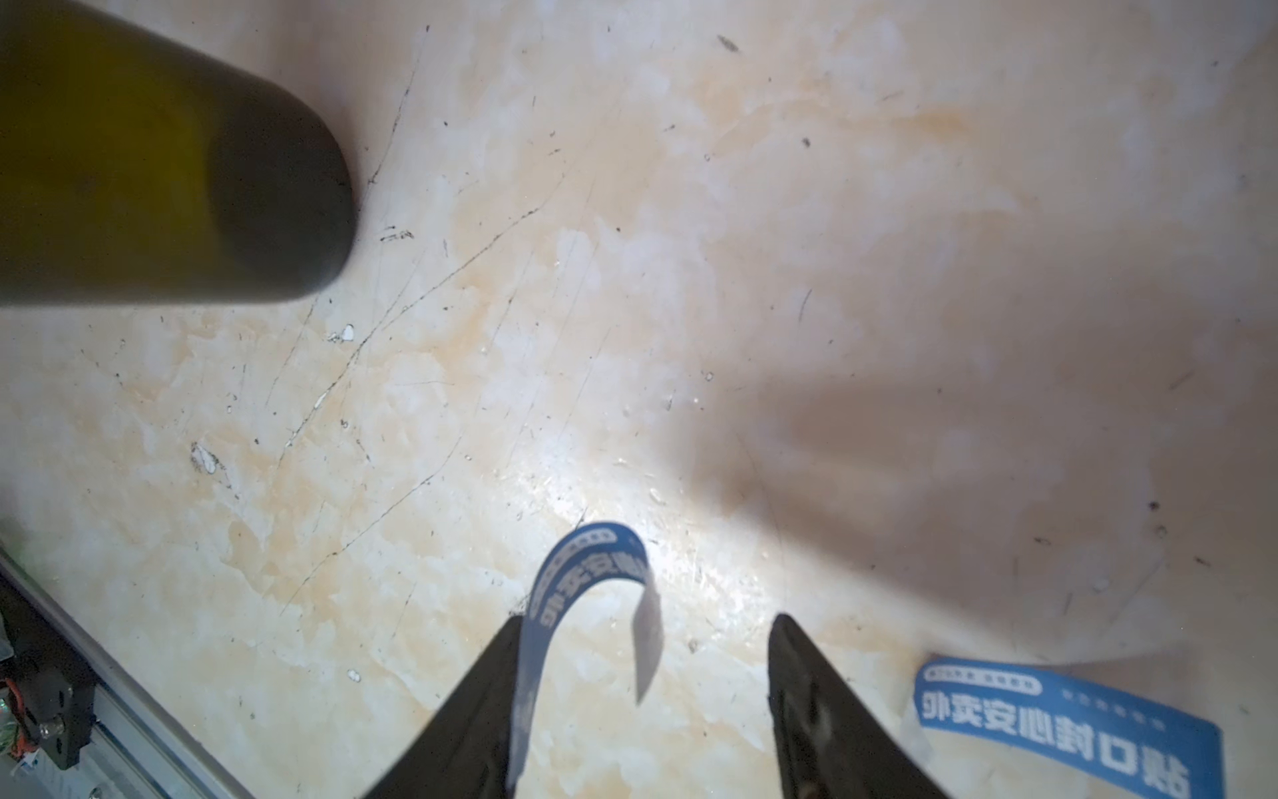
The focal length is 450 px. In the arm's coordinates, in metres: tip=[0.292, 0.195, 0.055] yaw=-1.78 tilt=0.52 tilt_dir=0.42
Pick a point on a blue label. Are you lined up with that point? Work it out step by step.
Blue label: pixel (1111, 734)
Where the gripper would land: (696, 555)
Error right in the image ≈ 0.103 m
Error up in the image ≈ -0.024 m
Image right, in the arm's axes = (cos(yaw), sin(yaw)) = (cos(-1.78), sin(-1.78)) = (-0.208, -0.978)
Image up, in the arm's axes = (-sin(yaw), cos(yaw)) = (0.978, -0.208)
Move = error right × image right + error up × image up = 0.103 × (-0.208, -0.978) + (-0.024) × (0.978, -0.208) = (-0.045, -0.096) m
Target = tip + move = (0.292, 0.195) + (-0.045, -0.096) = (0.247, 0.099) m
Length of the move = √((-0.045)² + (-0.096)²) = 0.106 m
Lined up (within 0.02 m)? 0.106 ≥ 0.02, so no
